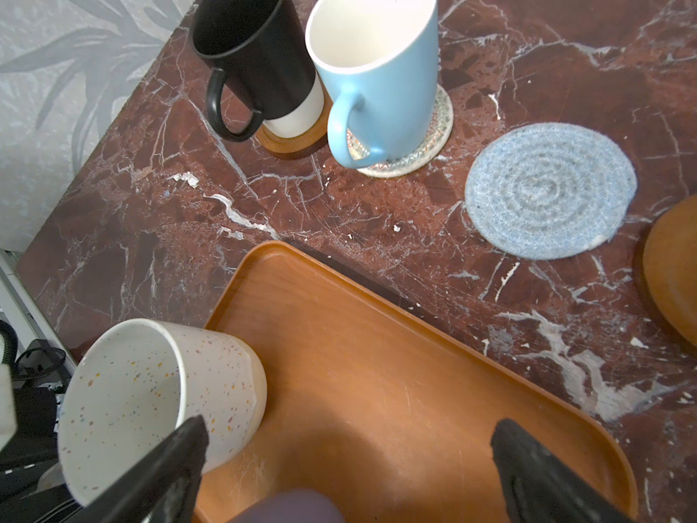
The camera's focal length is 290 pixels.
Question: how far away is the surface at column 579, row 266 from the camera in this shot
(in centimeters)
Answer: It's about 20.6 centimeters away.

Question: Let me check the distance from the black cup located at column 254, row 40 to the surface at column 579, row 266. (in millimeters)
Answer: It comes to 275 millimeters.

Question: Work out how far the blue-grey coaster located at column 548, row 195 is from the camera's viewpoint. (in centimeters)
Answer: About 21.9 centimeters.

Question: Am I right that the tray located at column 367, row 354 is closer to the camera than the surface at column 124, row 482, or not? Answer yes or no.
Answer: no

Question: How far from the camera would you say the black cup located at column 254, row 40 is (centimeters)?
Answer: Depth: 21.5 centimeters.

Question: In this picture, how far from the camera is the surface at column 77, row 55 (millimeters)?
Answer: Around 440 millimeters.

